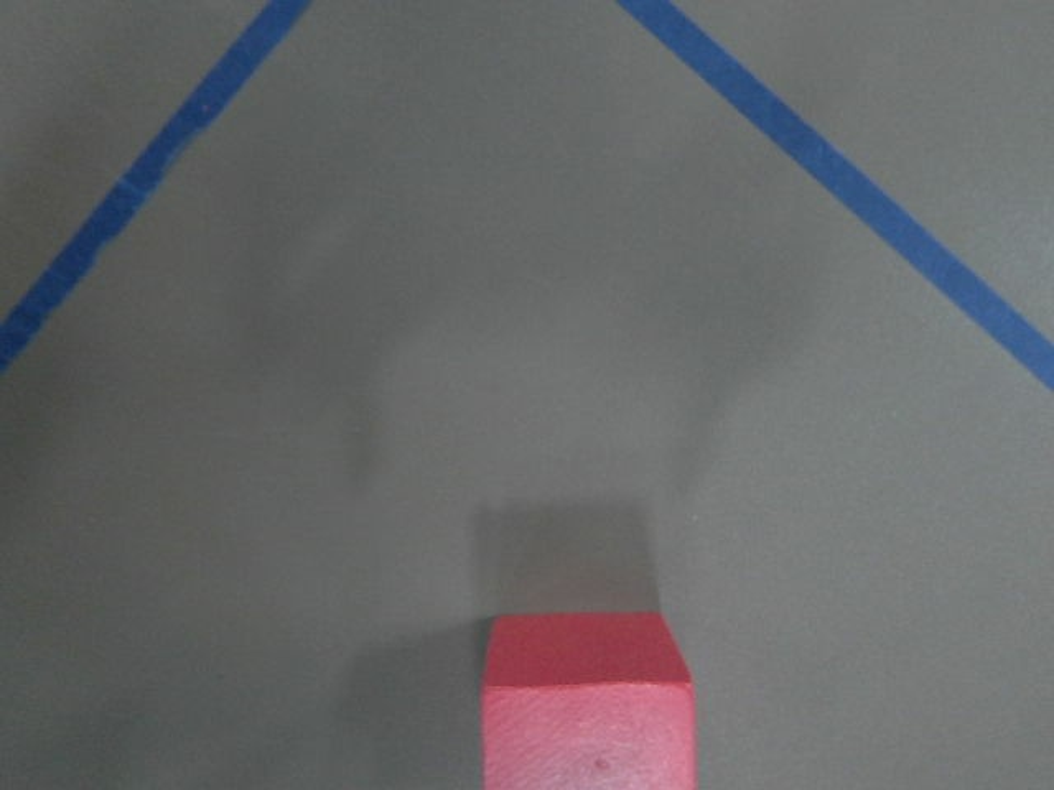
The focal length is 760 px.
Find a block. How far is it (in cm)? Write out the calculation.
Position in the image: (587, 692)
Opposite edges: (483, 701), (694, 701)
Span in pixels = 694 - 483 = 211 px
Real span: about 5.1 cm
Depth = focal length * real span / span in pixels = 760 * 5.1 / 211 = 18.4 cm
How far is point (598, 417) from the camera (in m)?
0.23
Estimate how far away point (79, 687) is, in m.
0.23
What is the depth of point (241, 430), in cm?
22.9
